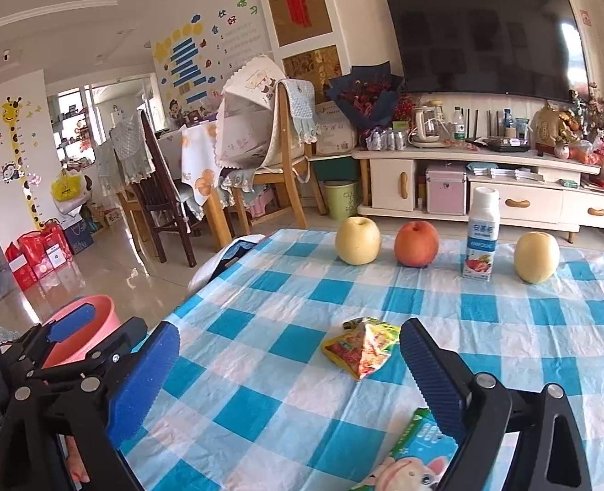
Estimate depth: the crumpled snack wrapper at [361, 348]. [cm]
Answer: 27.1 cm
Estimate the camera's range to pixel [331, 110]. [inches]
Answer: 63.6 in
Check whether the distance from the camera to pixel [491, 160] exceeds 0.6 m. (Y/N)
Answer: Y
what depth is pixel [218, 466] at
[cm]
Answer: 19.5 cm
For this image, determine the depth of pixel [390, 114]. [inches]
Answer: 56.1 in
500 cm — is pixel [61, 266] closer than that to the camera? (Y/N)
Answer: Y
